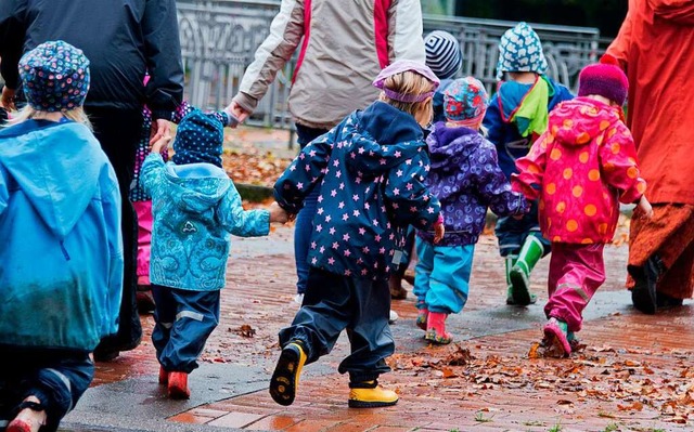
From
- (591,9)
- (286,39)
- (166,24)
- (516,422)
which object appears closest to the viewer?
(516,422)

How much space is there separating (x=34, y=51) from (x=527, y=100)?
273 inches

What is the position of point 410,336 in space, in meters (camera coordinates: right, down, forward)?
(0.35, 0.66, 12.93)

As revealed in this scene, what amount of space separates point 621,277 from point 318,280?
27.7ft

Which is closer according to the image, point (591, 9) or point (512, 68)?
point (512, 68)

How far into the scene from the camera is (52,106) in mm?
8002

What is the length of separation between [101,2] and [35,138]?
294 centimetres

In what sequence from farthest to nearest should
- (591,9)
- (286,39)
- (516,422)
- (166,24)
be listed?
(591,9) → (286,39) → (166,24) → (516,422)

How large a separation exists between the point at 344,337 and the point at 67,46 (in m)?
4.91

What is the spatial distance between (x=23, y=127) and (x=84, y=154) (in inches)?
9.9

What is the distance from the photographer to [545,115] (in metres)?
14.8

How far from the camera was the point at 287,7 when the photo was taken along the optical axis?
514 inches

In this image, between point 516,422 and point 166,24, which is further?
point 166,24

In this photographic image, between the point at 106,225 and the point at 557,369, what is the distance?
3.90 metres

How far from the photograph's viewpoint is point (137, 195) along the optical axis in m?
13.6

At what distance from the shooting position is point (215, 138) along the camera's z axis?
398 inches

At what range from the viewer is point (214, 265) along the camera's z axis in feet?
32.6

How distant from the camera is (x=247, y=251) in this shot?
61.5 ft

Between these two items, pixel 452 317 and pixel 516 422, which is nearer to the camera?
pixel 516 422

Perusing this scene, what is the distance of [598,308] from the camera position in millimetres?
15255

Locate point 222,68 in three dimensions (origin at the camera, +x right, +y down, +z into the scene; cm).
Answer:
(-145, -173, 2767)

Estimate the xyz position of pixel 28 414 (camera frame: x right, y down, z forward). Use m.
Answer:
(-1.02, 0.64, 7.57)

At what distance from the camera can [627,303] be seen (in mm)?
15610
